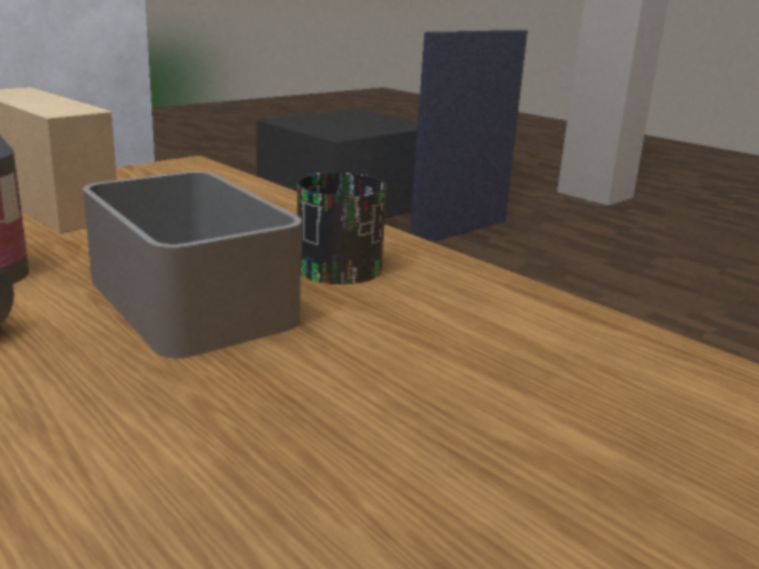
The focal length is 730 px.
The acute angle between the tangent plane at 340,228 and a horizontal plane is 90 degrees.
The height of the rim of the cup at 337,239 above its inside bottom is 0.06m.
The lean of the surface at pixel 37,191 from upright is 0 degrees.
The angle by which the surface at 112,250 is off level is 90 degrees.
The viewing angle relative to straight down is 67 degrees.
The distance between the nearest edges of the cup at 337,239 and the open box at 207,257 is 0.04m.
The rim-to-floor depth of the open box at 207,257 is 0.06m.
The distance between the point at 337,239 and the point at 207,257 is 0.13m.
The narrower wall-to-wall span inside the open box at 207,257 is 0.09m.
